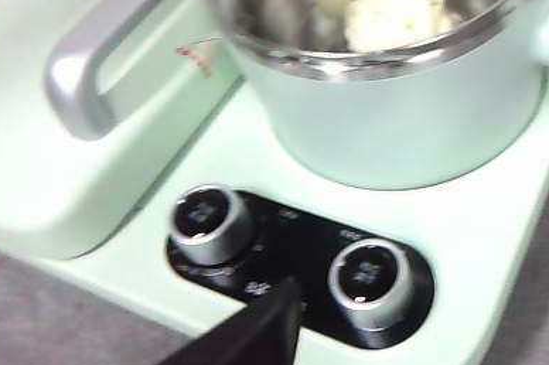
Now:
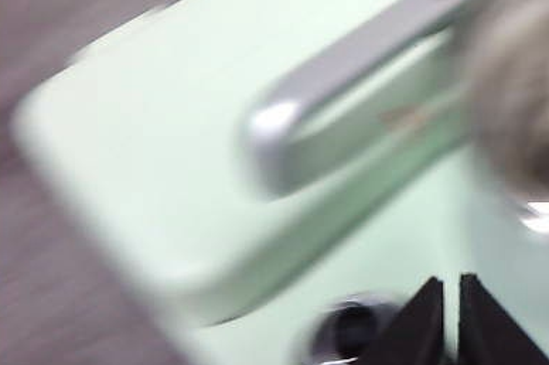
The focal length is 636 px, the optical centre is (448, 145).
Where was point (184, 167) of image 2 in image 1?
[12, 141]
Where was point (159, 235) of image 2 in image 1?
[4, 197]
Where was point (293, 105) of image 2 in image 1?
[85, 54]
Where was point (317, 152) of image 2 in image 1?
[126, 95]
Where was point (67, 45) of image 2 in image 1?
out of view
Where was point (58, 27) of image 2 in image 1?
out of view
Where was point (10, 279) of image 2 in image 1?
out of view
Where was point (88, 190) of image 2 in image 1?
out of view
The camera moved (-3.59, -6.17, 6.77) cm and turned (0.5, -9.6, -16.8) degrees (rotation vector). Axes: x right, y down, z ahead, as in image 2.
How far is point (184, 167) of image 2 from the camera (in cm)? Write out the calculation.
In image 1: (12, 141)
Lens distortion: small
Corrected for the turn = (12, 141) rotated by (-0.5, 9.6, 16.8) degrees = (169, 47)
Disparity in y = 47 - 167 = -120 px
Pixels from centre = 47 - 145 = -98 px
Depth = (focal length · move down - pixels from centre · move ahead) / disparity = (636 · (-6.17) - (-98) · 6.77) / (-120) = (-3924.12 - (-663.46)) / (-120) = -3260.66 / (-120) = 27.2 cm
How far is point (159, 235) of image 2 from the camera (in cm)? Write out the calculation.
In image 1: (4, 197)
Lens distortion: small
Corrected for the turn = (4, 197) rotated by (-0.5, 9.6, 16.8) degrees = (149, 94)
Disparity in y = 94 - 235 = -141 px
Pixels from centre = 94 - 145 = -51 px
Depth = (focal length · move down - pixels from centre · move ahead) / disparity = (636 · (-6.17) - (-51) · 6.77) / (-141) = (-3924.12 - (-345.27)) / (-141) = -3578.85 / (-141) = 25.4 cm
